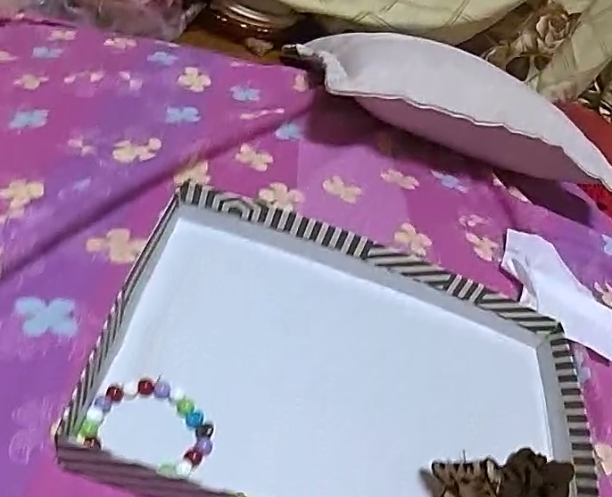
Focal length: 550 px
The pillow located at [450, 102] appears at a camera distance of 0.573 meters.
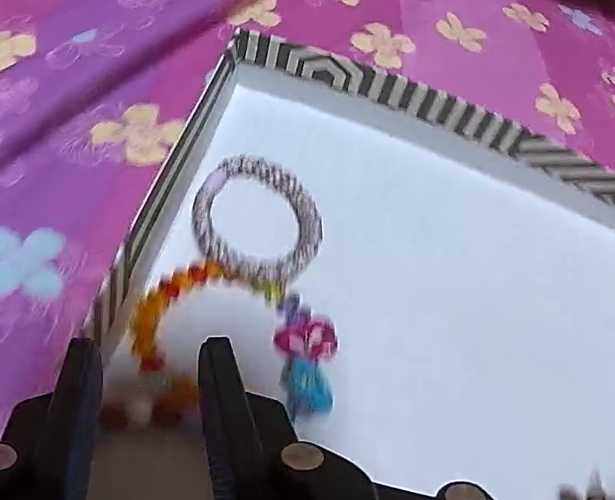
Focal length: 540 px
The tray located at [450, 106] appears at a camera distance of 0.248 meters.
